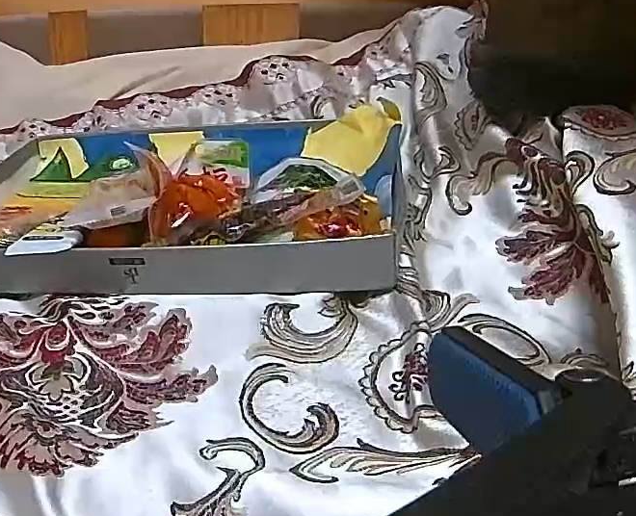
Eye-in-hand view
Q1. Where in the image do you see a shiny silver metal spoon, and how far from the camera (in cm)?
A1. I don't see the shiny silver metal spoon anywhere in the frame.

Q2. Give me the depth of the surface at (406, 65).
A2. 72.9 cm

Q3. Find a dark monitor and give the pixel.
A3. The camera can't see the dark monitor from here.

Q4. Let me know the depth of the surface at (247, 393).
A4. 37.7 cm

